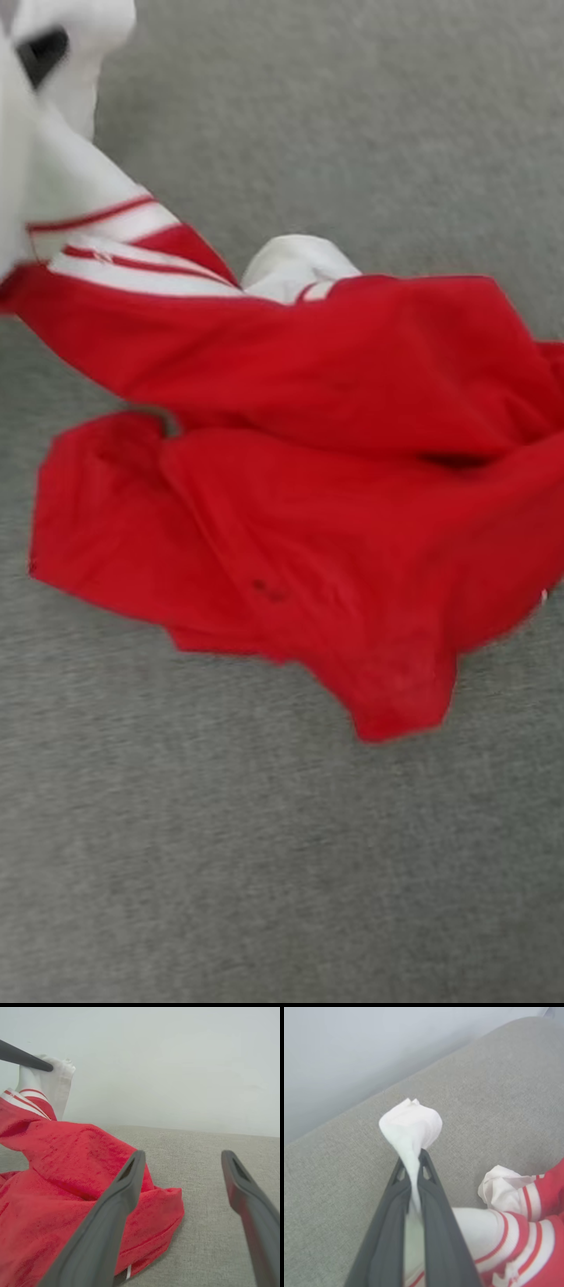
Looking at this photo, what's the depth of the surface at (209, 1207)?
21.5 centimetres

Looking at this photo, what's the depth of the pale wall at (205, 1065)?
49.0 centimetres

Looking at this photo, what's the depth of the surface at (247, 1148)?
32.6 centimetres

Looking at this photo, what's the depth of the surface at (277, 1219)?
5.6 centimetres

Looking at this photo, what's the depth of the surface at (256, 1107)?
50.0 centimetres

